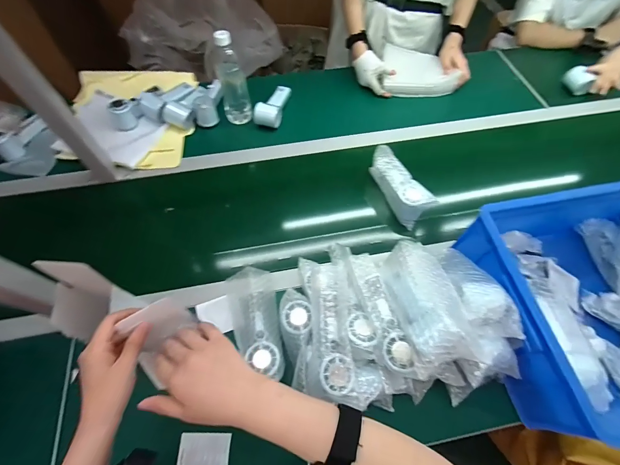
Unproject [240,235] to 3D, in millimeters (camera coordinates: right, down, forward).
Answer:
(-241, 9, 1052)

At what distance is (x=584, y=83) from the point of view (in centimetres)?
85.6

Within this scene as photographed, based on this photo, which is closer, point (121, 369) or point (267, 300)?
point (121, 369)

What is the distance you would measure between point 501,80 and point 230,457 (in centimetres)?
122.5

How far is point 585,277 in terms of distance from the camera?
2.058ft

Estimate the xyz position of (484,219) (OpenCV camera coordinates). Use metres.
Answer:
(0.293, -0.022, 0.513)

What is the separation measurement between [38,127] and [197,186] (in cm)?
39.2

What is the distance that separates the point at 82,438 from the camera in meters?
0.31

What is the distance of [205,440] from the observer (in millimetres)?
492

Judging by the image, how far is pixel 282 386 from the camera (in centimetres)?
30.4

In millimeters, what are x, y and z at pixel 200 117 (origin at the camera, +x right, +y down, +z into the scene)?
(-292, -308, 814)

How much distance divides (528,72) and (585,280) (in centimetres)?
70.3

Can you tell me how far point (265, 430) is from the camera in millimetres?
291

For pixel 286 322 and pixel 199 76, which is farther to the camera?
pixel 199 76

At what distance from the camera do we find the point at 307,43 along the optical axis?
1672mm

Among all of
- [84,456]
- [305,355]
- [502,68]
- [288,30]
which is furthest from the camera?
[288,30]

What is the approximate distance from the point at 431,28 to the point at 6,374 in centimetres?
131.2

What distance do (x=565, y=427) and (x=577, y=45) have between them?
3.653 ft

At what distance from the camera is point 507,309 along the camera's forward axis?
43.8 centimetres

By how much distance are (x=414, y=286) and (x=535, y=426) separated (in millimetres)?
305

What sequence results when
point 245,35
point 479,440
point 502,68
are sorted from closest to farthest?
1. point 502,68
2. point 479,440
3. point 245,35

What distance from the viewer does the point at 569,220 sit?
601 mm

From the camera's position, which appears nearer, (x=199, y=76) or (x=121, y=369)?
(x=121, y=369)
